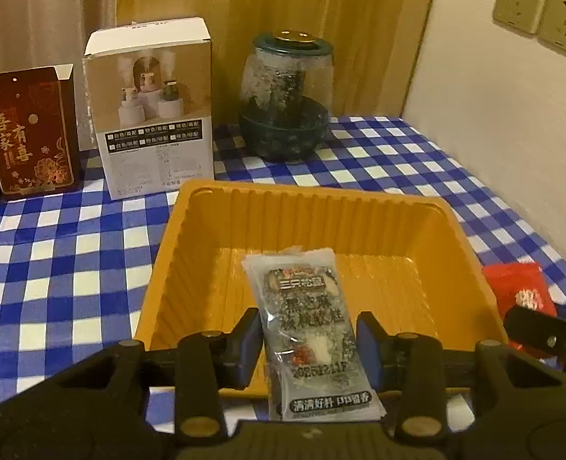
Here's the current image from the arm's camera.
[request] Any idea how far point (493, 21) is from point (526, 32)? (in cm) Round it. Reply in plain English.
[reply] ~7 cm
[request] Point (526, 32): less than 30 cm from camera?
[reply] no
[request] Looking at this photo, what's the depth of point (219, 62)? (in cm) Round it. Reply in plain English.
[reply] Approximately 50 cm.
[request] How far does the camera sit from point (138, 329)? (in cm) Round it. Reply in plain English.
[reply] Point (138, 329) sits about 23 cm away.
